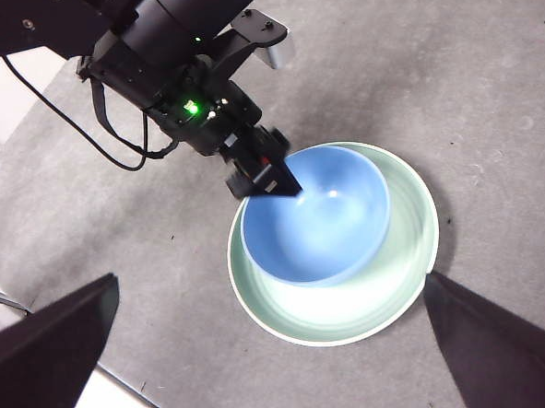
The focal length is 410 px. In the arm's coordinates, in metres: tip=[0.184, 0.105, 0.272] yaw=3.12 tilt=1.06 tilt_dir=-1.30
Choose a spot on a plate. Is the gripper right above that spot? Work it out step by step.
Plate: at (401, 261)
Spot straight below the gripper: (423, 405)
Offset right in the image ≈ 0.006 m (as if seen from straight overhead; perspective puts the point's pixel left of the landing spot)
Offset up in the image ≈ 0.110 m
Image right, in the arm's axes = (cos(yaw), sin(yaw)) = (cos(3.12), sin(3.12)) = (-1.000, 0.022)
Image up, in the arm's axes = (-sin(yaw), cos(yaw)) = (-0.022, -1.000)
Move = offset right × image right + offset up × image up = 0.006 × (-1.000, 0.022) + 0.110 × (-0.022, -1.000) = (-0.008, -0.110) m
New position = tip + move = (0.184, 0.105) + (-0.008, -0.110) = (0.176, -0.005) m
Length of the move = √((-0.008)² + (-0.110)²) = 0.110 m
Lined up (within 0.02 m)? 0.110 ≥ 0.02, so no
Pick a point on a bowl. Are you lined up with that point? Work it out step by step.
Bowl: at (324, 214)
Spot straight below the gripper: (423, 405)
Offset right in the image ≈ -0.058 m
Offset up in the image ≈ 0.169 m
Image right, in the arm's axes = (cos(yaw), sin(yaw)) = (cos(3.12), sin(3.12)) = (-1.000, 0.022)
Image up, in the arm's axes = (-sin(yaw), cos(yaw)) = (-0.022, -1.000)
Move = offset right × image right + offset up × image up = -0.058 × (-1.000, 0.022) + 0.169 × (-0.022, -1.000) = (0.054, -0.170) m
New position = tip + move = (0.184, 0.105) + (0.054, -0.170) = (0.238, -0.065) m
Length of the move = √(0.054² + (-0.170)²) = 0.178 m
Lined up (within 0.02 m)? 0.178 ≥ 0.02, so no
